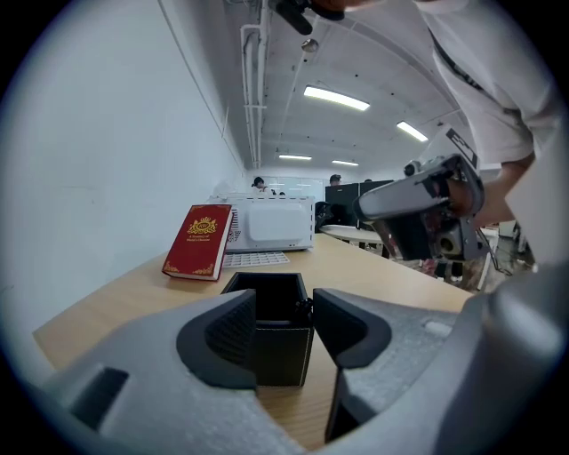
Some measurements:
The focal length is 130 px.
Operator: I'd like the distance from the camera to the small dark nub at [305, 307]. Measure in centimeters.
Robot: 10.6 cm
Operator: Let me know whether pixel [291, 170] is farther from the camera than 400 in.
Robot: no
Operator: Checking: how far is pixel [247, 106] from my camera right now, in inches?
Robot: 71.6 in
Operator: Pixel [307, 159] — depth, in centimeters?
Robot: 506.1 cm
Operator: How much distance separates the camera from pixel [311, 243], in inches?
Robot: 24.0 in
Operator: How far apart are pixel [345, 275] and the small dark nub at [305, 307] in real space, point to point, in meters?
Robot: 0.347 m
